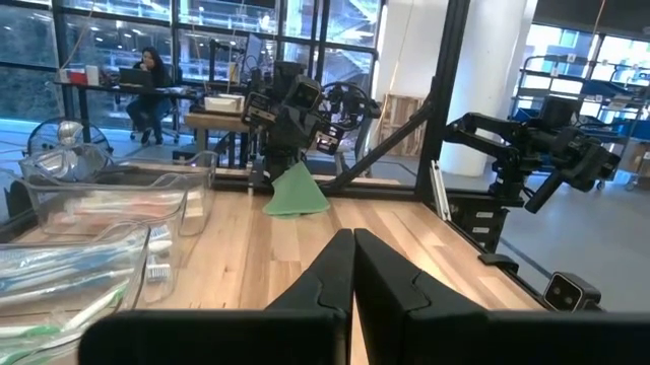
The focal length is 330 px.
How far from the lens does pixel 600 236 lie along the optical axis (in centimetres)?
312.6

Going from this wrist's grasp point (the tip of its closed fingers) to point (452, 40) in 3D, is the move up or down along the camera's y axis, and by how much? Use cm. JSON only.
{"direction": "up", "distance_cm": 33.0}

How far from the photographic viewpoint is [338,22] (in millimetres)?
4265

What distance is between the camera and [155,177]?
0.739 m

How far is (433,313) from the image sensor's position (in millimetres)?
56

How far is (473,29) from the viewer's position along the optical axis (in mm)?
3765

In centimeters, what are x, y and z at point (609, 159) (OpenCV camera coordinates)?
(58.9, -5.4, 67.7)

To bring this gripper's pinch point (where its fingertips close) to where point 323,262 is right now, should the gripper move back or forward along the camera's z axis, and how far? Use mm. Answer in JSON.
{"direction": "back", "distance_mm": 30}

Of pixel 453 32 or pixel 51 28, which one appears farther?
pixel 51 28

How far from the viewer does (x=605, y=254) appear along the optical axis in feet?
9.038

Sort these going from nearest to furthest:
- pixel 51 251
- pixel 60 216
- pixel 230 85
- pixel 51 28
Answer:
pixel 51 251
pixel 60 216
pixel 230 85
pixel 51 28

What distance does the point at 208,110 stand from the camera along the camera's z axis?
2.112 metres

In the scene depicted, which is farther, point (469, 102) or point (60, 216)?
point (469, 102)

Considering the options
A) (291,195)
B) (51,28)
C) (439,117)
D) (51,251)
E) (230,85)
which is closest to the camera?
(51,251)

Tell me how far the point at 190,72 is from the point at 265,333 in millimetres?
4260

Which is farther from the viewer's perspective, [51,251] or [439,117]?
[439,117]

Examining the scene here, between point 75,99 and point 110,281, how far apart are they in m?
4.276

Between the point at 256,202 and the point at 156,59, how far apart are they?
365.3 cm

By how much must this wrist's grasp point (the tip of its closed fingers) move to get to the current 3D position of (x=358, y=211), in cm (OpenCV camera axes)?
(5.7, 3.7, 60.4)

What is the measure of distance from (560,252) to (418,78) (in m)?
2.700

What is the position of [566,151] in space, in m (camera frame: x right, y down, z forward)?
(0.509, -0.072, 0.693)

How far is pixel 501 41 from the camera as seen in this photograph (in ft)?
12.392

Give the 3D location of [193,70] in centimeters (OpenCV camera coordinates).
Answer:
(-153.9, -132.7, 376.5)

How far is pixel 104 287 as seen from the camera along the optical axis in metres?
0.371

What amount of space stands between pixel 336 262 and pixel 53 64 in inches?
197.96

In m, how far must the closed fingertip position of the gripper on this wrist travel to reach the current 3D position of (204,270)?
0.384

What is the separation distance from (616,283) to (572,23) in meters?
3.709
